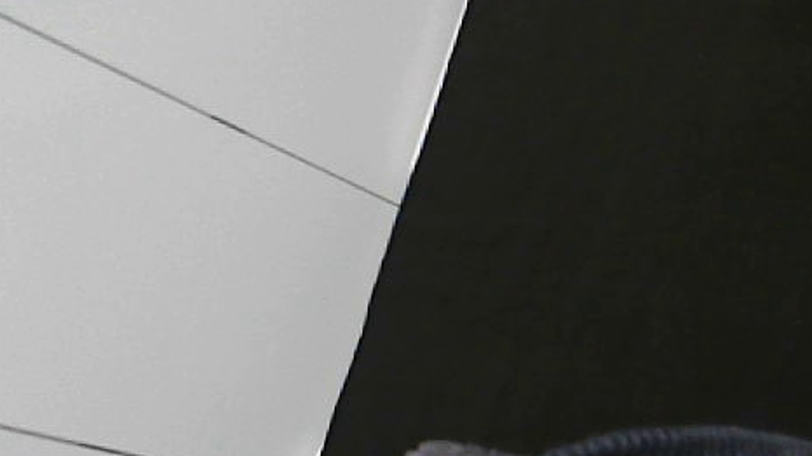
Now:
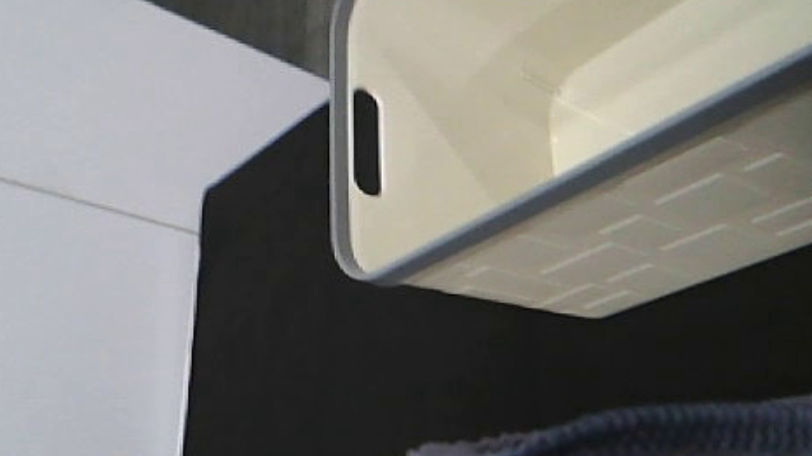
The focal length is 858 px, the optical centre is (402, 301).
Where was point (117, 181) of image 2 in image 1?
out of view
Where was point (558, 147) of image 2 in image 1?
out of view
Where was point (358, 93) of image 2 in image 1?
out of view
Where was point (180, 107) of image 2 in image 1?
out of view
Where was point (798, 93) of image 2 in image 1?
out of view
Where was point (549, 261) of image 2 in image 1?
out of view
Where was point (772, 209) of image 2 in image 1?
out of view
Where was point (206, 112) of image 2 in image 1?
out of view
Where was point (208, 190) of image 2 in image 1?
out of view
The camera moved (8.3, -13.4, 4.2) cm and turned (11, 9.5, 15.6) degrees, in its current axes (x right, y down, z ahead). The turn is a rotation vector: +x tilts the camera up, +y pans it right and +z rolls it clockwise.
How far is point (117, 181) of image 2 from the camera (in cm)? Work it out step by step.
Match in image 1: out of view, so can't triangulate
Depth ≈ 110.0 cm
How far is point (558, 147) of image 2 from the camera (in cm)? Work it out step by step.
Match in image 1: out of view, so can't triangulate
Depth ≈ 70.4 cm
